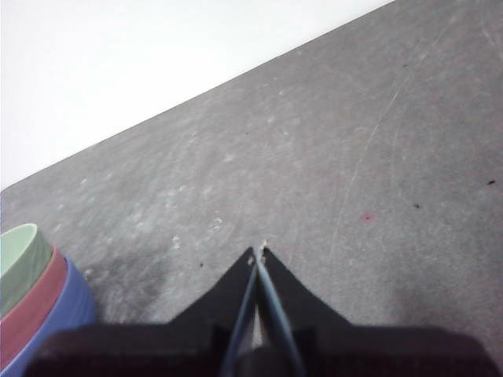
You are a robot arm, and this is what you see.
Question: Express, in the camera's frame, the shift needed to bring the blue bowl seen at (72, 310) to the location of the green bowl seen at (25, 249): left/right, up/down, forward/back.
Answer: Left 0.026 m; up 0.051 m; back 0.016 m.

Question: When the green bowl seen at (25, 249) is moved to the red bowl seen at (20, 323), is the motion up or down in the image?
Answer: Down.

Question: Based on the image, should the gripper go left or right to retreat from the red bowl seen at (20, 323)?
Answer: Right.

Question: Say the robot moves its gripper 0.04 m forward in the direction it's pointing. Would the fingertips end up past where they'd be level with the red bowl seen at (20, 323)?
Answer: No.

